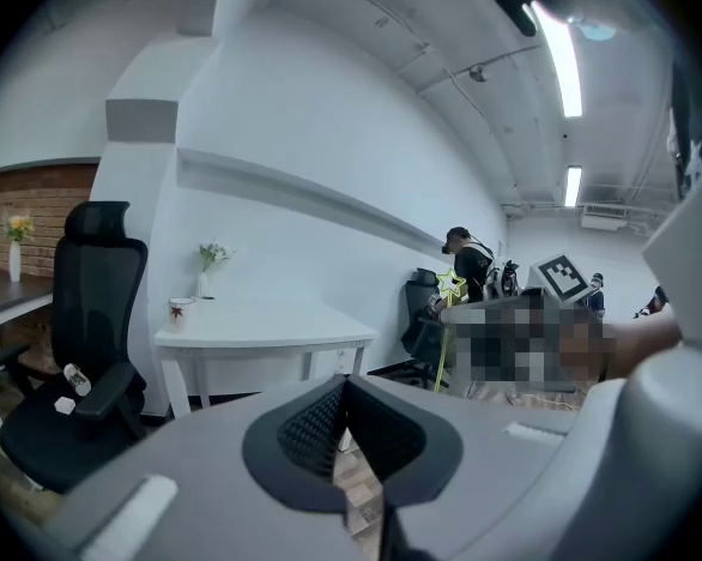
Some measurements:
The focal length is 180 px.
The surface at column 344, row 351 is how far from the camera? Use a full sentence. Looking through the camera, the surface at column 344, row 351 is about 1.40 m away.
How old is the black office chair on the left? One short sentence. I can't tell its age from a photo.
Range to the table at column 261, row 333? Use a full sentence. Seen from the camera, the table at column 261, row 333 lies at a depth of 0.53 m.
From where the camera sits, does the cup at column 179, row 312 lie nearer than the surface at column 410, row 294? Yes
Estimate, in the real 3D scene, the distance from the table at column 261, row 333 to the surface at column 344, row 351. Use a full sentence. Measured point to point, the table at column 261, row 333 and the surface at column 344, row 351 are 0.98 m apart.
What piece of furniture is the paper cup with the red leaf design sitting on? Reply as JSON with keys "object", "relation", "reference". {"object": "paper cup", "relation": "on", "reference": "white table"}
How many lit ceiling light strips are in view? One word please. Two
